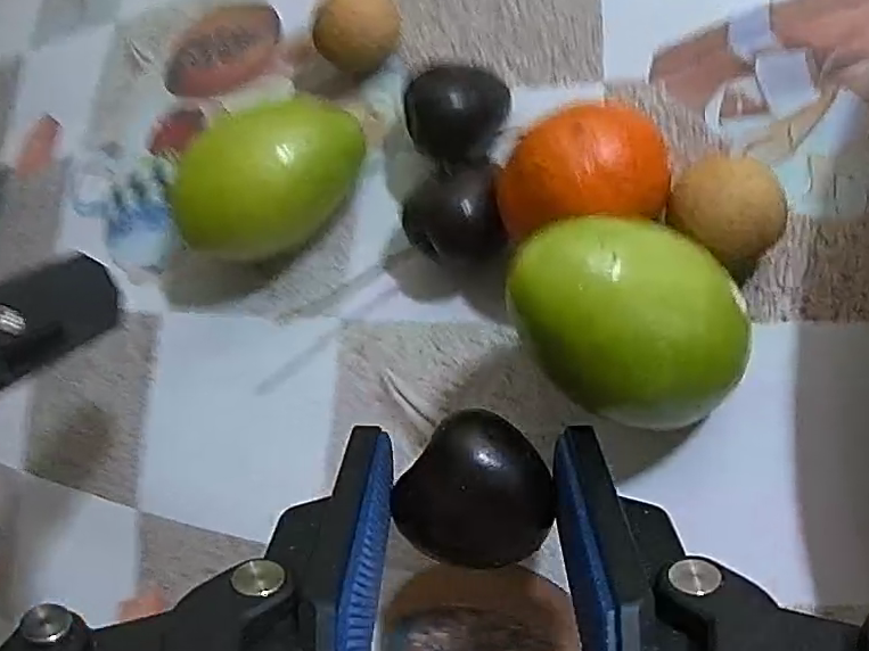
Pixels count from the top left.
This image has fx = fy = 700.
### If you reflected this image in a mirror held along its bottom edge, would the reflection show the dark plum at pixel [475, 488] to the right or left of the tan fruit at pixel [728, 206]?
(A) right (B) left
(B) left

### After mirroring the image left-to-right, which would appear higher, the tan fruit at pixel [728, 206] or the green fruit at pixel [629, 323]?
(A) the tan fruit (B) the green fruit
(A) the tan fruit

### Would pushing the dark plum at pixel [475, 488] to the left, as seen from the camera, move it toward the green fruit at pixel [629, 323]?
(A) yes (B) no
(B) no

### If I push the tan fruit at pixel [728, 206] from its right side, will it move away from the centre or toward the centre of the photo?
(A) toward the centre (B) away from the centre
(A) toward the centre

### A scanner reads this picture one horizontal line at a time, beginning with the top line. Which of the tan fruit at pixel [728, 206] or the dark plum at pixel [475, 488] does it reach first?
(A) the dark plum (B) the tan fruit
(B) the tan fruit

